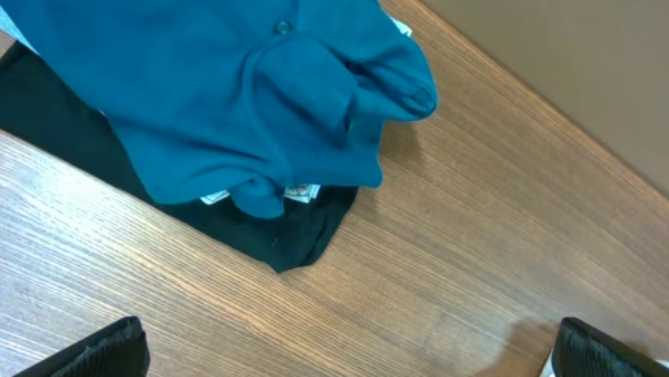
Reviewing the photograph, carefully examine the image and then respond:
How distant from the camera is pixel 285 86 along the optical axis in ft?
0.90

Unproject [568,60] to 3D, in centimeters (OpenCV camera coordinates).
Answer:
(24.4, -13.4, 42.7)

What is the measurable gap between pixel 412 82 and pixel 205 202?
178mm

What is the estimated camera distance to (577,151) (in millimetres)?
497

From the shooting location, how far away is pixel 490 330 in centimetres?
42.8

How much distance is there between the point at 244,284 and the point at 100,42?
21.1 centimetres

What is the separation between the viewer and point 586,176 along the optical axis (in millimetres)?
496

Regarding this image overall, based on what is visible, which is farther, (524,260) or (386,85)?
(524,260)

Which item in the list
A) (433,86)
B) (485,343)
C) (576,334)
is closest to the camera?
(576,334)

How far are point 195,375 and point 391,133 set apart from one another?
0.28 m

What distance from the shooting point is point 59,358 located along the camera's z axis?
7.4 centimetres

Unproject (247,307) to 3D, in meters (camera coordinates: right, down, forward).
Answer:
(-0.074, 0.102, 0.365)

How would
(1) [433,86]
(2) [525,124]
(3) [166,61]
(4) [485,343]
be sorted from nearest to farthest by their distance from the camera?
(3) [166,61] < (1) [433,86] < (4) [485,343] < (2) [525,124]

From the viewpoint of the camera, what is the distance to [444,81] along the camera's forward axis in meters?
0.46

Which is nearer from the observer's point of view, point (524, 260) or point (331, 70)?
point (331, 70)

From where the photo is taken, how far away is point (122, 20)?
0.27 metres

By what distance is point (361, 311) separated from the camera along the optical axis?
393 millimetres

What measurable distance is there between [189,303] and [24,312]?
0.12m

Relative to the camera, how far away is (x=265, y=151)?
0.27 meters

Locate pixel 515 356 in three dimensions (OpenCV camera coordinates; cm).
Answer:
(19.0, 17.7, 43.2)

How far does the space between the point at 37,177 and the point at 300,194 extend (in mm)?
204

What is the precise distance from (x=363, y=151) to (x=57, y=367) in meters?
0.26

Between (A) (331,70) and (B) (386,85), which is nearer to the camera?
(A) (331,70)
